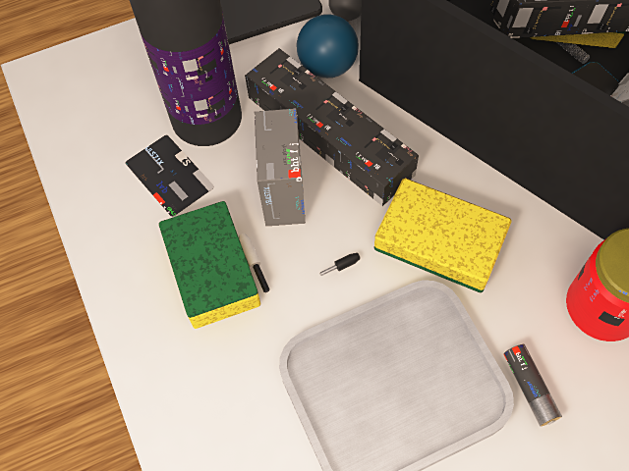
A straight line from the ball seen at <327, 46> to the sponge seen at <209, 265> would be 26.1 centimeters long.
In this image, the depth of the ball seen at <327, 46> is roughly 79.2 centimeters.
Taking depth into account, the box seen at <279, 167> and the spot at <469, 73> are 19.5 centimeters apart.
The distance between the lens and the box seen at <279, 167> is 69.2 centimeters.
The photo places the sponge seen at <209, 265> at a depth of 70.9 centimeters.
